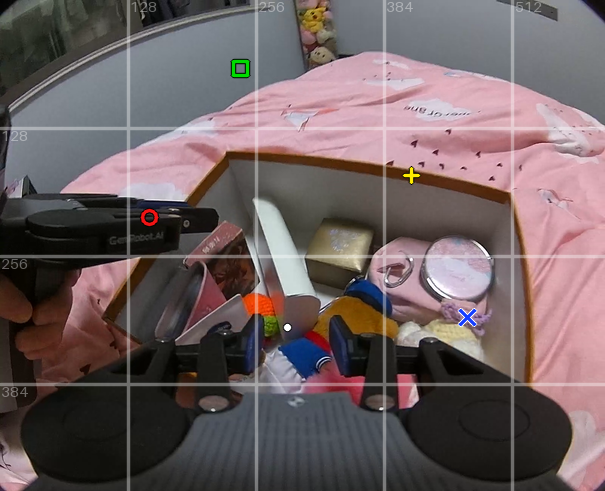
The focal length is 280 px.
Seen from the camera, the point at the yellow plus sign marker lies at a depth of 232 mm.
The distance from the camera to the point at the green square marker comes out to 1479 mm.
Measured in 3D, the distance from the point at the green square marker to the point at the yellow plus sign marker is 1723 mm.
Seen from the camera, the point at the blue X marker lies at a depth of 191 mm.
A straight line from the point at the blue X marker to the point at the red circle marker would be 228 mm long.
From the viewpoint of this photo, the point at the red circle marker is 127 mm away.
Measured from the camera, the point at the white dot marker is 230 mm away.
